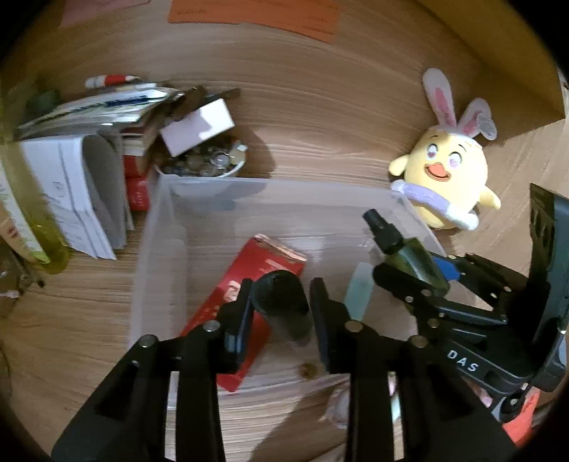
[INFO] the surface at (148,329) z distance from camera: 3.4 inches
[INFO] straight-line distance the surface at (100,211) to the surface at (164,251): 2.8 inches
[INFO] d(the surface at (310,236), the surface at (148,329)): 7.8 inches
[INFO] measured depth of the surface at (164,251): 5.7 inches
